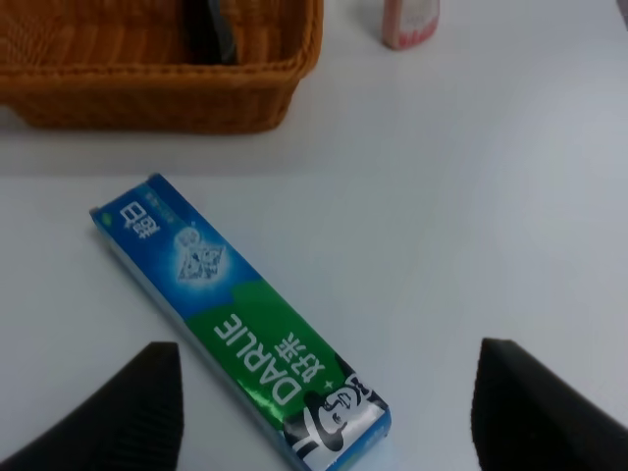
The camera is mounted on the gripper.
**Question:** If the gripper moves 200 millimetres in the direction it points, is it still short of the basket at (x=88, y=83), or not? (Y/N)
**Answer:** Y

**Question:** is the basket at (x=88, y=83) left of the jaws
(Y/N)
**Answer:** Y

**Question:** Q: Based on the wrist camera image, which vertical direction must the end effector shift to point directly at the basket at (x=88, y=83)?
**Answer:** up

